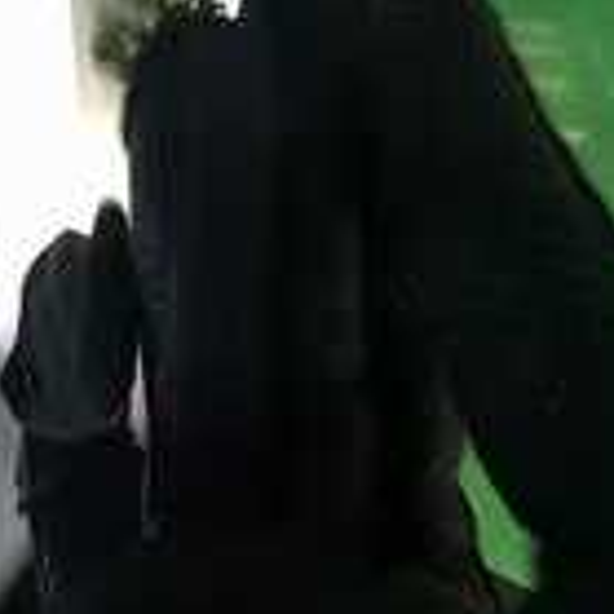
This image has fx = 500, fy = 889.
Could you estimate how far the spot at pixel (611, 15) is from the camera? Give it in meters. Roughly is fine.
1.07

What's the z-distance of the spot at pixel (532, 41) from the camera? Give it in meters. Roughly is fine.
1.12

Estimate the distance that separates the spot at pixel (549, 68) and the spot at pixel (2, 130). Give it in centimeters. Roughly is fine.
295

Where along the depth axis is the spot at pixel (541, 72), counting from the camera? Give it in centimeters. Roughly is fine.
113

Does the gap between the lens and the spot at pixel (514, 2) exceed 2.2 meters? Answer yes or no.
No.

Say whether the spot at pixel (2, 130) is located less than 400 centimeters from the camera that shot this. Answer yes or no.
Yes.

